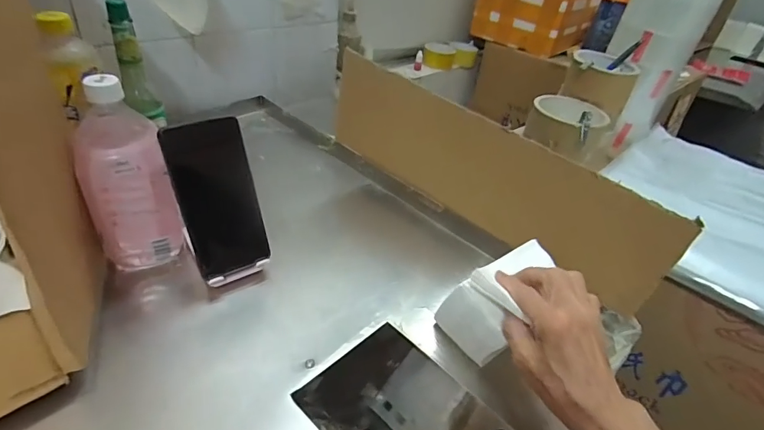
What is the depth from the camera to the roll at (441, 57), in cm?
121.4
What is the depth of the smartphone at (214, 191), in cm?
44.6
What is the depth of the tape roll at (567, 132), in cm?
59.6
